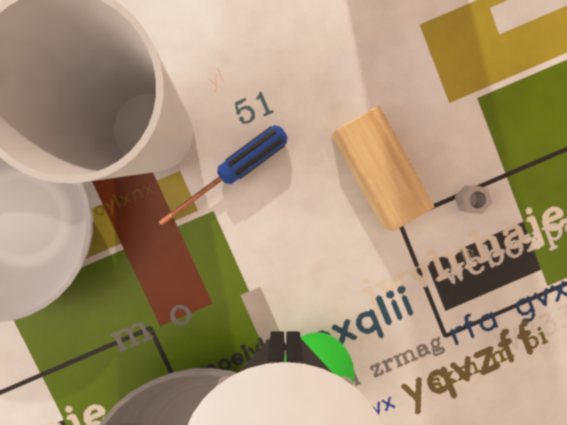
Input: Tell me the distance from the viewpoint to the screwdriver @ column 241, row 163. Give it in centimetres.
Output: 20
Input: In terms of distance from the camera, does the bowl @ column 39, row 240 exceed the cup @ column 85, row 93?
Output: yes
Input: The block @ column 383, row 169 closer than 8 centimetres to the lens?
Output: no
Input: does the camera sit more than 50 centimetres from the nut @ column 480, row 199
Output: no
